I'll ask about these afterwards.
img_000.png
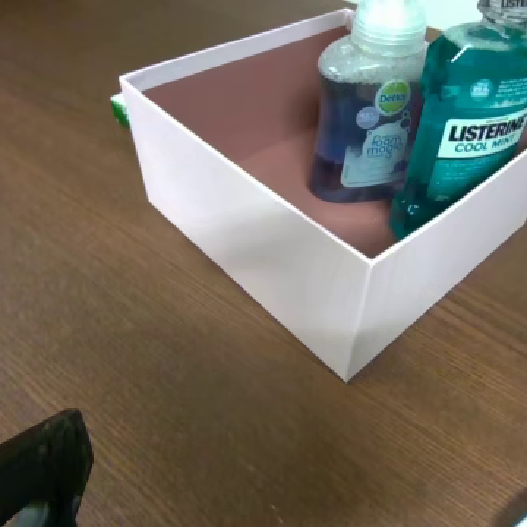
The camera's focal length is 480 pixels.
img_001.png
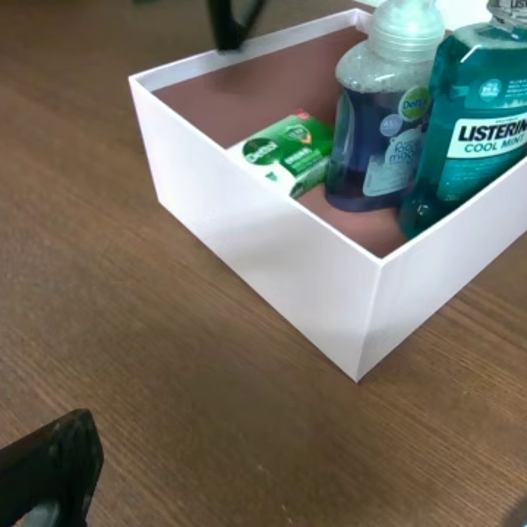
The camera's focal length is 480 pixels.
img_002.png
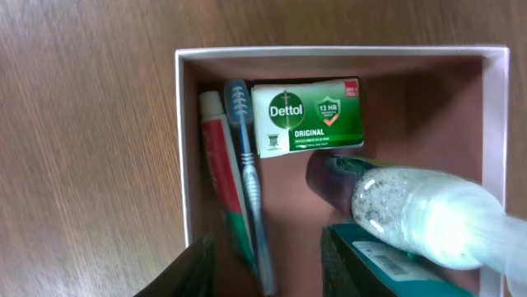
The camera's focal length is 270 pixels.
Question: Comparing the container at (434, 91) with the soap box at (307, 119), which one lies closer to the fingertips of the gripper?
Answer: the soap box

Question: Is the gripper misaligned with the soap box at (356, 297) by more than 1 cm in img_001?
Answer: yes

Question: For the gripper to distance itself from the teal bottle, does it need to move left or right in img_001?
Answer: left

